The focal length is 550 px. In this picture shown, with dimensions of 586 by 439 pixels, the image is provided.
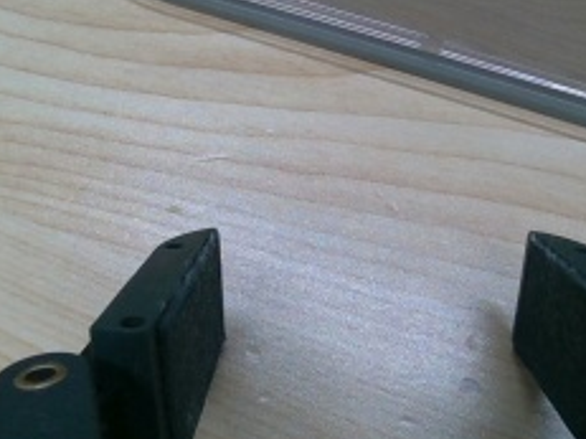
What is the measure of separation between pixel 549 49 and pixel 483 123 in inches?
1.26

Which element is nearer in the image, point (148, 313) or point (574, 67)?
point (148, 313)

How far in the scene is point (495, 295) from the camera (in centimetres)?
10.8

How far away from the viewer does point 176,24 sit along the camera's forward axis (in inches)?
6.16

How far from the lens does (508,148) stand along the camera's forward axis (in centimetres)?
12.8

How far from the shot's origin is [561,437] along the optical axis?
92 mm

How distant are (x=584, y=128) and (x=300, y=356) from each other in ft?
0.290

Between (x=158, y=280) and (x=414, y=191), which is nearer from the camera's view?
(x=158, y=280)

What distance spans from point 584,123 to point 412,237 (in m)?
0.055

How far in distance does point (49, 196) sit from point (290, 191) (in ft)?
0.176

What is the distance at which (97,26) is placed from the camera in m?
0.157

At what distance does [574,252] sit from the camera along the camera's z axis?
3.24 inches

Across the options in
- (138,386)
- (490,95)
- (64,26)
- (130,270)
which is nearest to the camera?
(138,386)

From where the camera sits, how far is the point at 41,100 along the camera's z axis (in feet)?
0.468

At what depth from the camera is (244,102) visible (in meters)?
0.139

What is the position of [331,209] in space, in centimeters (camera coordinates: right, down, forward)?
(0.8, -0.2, 12.1)

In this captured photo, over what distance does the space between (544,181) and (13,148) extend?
0.404 feet

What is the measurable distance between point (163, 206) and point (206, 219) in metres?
0.010

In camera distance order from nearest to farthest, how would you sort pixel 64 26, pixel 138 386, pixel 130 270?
pixel 138 386
pixel 130 270
pixel 64 26

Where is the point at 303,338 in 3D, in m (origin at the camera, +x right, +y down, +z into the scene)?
(0.002, 0.023, 0.105)

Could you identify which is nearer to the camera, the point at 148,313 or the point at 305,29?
the point at 148,313

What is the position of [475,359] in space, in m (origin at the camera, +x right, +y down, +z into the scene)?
(0.035, 0.026, 0.101)

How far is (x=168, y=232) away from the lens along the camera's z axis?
0.392 ft
